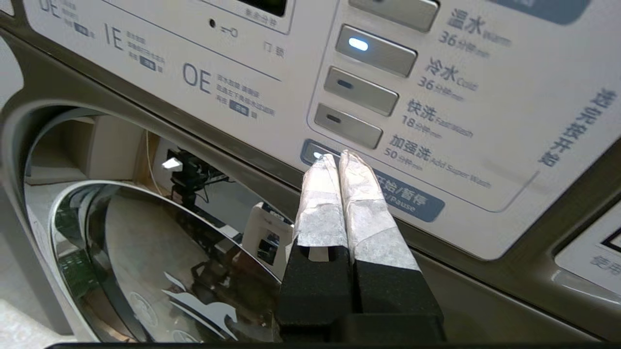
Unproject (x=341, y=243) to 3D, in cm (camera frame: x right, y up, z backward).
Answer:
(0.8, -1.9, -8.4)

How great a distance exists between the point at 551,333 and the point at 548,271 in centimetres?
3.5

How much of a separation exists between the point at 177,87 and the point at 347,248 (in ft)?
0.397

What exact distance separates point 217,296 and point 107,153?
0.530 feet

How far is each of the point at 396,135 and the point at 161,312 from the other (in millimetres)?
373

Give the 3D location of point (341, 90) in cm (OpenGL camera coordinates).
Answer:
(1.2, 3.1, -11.7)

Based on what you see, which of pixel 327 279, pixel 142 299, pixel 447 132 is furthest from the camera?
pixel 142 299

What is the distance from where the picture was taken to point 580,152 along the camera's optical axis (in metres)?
0.095

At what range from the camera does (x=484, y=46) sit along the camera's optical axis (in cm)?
9.0

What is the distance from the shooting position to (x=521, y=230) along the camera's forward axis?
0.116m

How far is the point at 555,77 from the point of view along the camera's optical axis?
0.087m

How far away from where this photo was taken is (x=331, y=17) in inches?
4.13

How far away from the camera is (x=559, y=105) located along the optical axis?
0.091 meters

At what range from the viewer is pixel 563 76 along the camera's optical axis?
87 mm

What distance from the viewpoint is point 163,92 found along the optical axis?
0.530ft

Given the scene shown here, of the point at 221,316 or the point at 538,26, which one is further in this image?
the point at 221,316

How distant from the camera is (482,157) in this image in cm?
10.8

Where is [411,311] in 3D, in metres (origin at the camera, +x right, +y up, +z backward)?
(0.021, -0.029, -0.065)

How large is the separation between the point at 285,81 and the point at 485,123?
74mm

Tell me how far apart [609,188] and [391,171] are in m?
0.069

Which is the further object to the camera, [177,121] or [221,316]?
[221,316]

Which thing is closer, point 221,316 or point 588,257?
point 588,257

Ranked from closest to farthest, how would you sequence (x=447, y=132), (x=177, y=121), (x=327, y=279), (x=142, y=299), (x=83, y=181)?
(x=327, y=279) < (x=447, y=132) < (x=177, y=121) < (x=83, y=181) < (x=142, y=299)
